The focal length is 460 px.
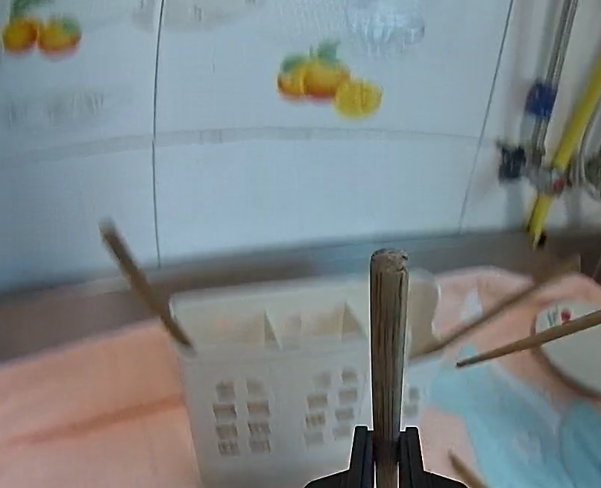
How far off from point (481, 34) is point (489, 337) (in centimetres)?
34.9

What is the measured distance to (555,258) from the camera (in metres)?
0.563

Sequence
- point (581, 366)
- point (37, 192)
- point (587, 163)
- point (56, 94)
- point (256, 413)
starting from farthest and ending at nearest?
1. point (587, 163)
2. point (581, 366)
3. point (37, 192)
4. point (56, 94)
5. point (256, 413)

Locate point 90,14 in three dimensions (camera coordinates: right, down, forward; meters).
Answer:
(-0.161, -0.174, 0.286)

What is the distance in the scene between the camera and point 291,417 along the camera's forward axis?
287 mm

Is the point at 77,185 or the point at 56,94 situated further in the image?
the point at 77,185

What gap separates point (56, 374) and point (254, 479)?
0.196 metres

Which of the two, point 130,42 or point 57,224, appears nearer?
point 130,42

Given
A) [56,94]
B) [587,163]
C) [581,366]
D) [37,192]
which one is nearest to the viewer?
[56,94]

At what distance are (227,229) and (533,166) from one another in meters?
0.325

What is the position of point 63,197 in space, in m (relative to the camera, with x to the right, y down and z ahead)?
(-0.194, -0.045, 0.339)

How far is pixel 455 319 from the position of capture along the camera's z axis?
512mm

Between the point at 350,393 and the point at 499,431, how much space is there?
191 millimetres

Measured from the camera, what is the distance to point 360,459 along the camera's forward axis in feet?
0.313

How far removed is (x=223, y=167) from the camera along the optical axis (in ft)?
1.256

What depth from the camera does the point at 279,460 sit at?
30.5 cm

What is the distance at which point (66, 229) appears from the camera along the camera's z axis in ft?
1.153

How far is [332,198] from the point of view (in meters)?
0.435

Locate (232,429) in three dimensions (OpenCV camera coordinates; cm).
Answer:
(-4.8, 11.9, 28.2)

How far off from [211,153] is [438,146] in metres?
0.226

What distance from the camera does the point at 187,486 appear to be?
0.313 meters

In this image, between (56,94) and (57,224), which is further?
(57,224)

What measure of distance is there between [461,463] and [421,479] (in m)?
0.310
